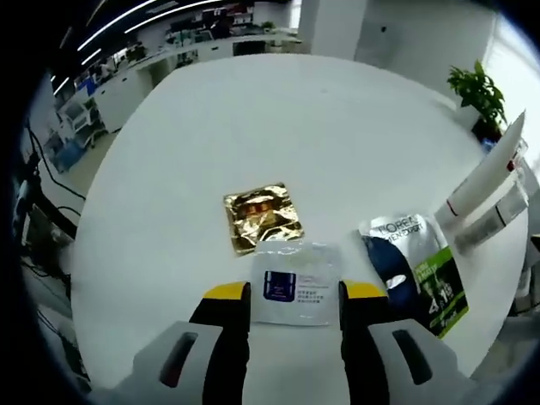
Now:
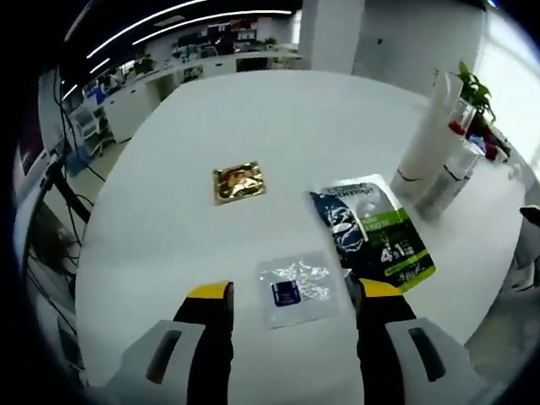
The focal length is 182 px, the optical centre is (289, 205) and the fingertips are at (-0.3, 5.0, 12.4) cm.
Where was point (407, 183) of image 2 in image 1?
[454, 217]
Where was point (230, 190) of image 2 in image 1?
[253, 232]
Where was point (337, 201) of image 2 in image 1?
[392, 246]
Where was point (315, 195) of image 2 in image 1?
[368, 239]
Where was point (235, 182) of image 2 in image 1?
[259, 219]
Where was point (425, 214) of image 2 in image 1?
[464, 249]
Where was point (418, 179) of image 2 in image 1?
[465, 215]
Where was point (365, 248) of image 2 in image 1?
[416, 300]
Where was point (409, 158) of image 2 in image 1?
[465, 194]
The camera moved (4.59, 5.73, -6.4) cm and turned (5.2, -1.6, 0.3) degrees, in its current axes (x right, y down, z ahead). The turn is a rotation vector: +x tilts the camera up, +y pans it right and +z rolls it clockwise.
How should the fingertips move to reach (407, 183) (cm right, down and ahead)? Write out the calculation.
Same point in image 1: (454, 217)
Lens distortion: too large to triangulate
Depth ≈ 20.8 cm
Right of the camera ≈ 15.9 cm
Down from the camera ≈ -3.0 cm
From the fingertips = (right, down, depth) - fingertips = (15.9, -3.0, 20.8) - (-0.3, 5.0, 12.4) = (16.2, -8.0, 8.4) cm
Would the fingertips close on that exact spot? no
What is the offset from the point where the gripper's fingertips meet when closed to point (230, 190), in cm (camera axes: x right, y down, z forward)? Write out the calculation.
Same point in image 1: (253, 232)
Lens distortion: small
Corrected for the turn = (253, 232) rotated by (-5.2, 1.6, -0.3) degrees = (258, 249)
Parallax in y = 249 - 190 = 59 px
Pixels from centre = 249 - 205 = 44 px
Depth = (focal length · move down - pixels from centre · move ahead) / parallax = (182 · 5.73 - 44 · (-6.4)) / 59 = (1042.86 - (-281.6)) / 59 = 1324.46 / 59 = 22.4 cm
Right of the camera ≈ -7.5 cm
Down from the camera ≈ -1.9 cm
From the fingertips = (right, down, depth) - fingertips = (-7.5, -1.9, 22.4) - (-0.3, 5.0, 12.4) = (-7.2, -6.9, 10.0) cm
Would the fingertips close on that exact spot? no
